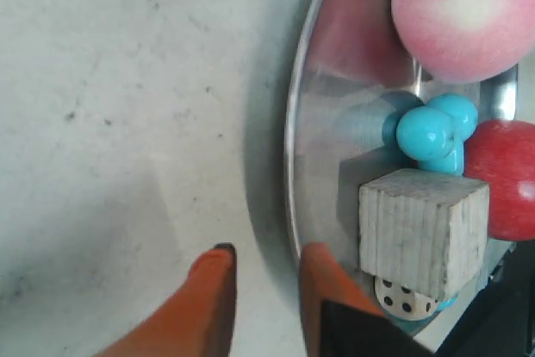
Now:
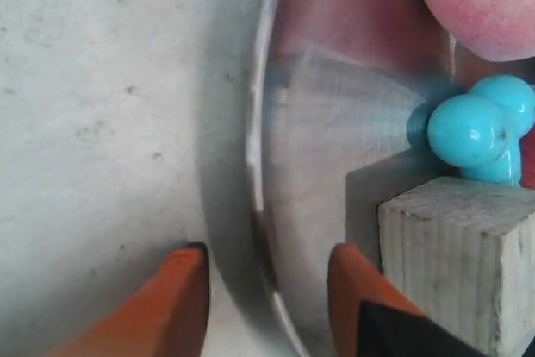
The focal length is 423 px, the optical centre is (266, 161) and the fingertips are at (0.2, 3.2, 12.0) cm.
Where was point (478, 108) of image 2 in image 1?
[434, 117]
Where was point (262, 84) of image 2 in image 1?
[297, 90]
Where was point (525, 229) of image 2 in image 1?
[466, 204]
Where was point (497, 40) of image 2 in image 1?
[450, 70]
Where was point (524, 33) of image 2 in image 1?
[468, 66]
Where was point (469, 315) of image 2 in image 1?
[426, 266]
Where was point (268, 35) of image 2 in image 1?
[303, 57]
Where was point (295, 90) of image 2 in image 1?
[310, 97]
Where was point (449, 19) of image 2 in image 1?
[417, 53]
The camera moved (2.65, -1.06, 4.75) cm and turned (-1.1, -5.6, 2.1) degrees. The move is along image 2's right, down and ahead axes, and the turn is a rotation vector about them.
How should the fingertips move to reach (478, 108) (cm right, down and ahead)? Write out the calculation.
Same point in image 1: (434, 117)
Lens distortion: small
With the camera's turn undone = (434, 117) rotated by (1.1, 5.6, -2.1) degrees = (482, 99)
Disparity in y = 99 - 108 = -9 px, too small to triangulate
Depth by eye: about 17.0 cm
Right of the camera = (x - centre x) * depth / focal length = (478 - 266) * 17.0 / 423 = 8.5 cm
Down from the camera = (y - centre y) * depth / focal length = (108 - 161) * 17.0 / 423 = -2.1 cm
Offset = (right, down, depth) - fingertips = (8.5, -2.1, 17.0) - (0.2, 3.2, 12.0) = (8.3, -5.3, 5.0) cm
If I closed now, would that point be between the fingertips? no
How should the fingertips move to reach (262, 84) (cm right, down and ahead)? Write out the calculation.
Same point in image 1: (297, 90)
Lens distortion: small
With the camera's turn undone = (297, 90) rotated by (1.1, 5.6, -2.1) degrees = (336, 79)
Disparity in x = 336 - 262 = 74 px
Pixels from centre = 336 - 266 = 70 px
Depth = (focal length * move right - pixels from centre * move ahead) / disparity = (423 * 2.65 - 70 * 4.75) / 74 = (1120.95 - 332.5) / 74 = 788.45 / 74 = 10.7 cm
Right of the camera = (x - centre x) * depth / focal length = (262 - 266) * 10.7 / 423 = -0.1 cm
Down from the camera = (y - centre y) * depth / focal length = (84 - 161) * 10.7 / 423 = -1.9 cm
Offset = (right, down, depth) - fingertips = (-0.1, -1.9, 10.7) - (0.2, 3.2, 12.0) = (-0.3, -5.1, -1.3) cm
If I closed now, would that point be between the fingertips? no
